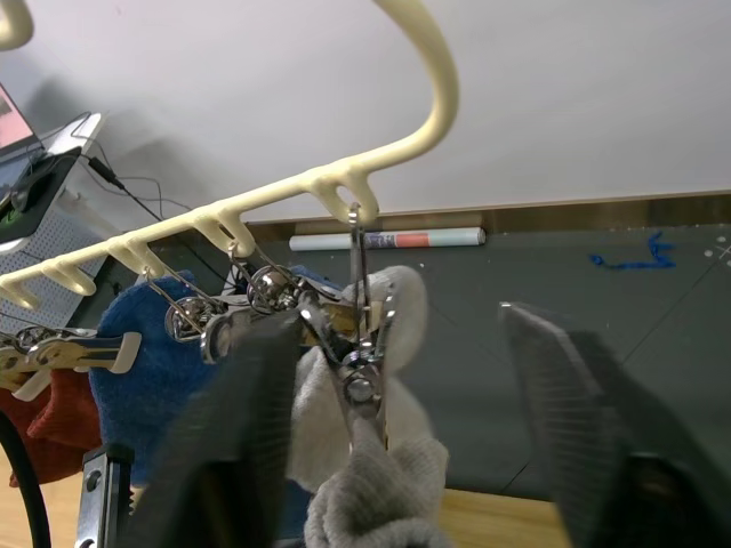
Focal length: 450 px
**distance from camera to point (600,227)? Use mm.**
About 1078 mm.

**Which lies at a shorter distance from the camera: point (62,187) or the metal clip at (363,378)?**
Pretty sure it's the metal clip at (363,378).

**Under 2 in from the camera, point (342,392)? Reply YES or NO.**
NO

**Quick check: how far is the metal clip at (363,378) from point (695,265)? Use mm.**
Straight line: 1123 mm.

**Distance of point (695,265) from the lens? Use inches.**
38.1 in.

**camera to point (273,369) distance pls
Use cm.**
Approximately 7.9 cm.

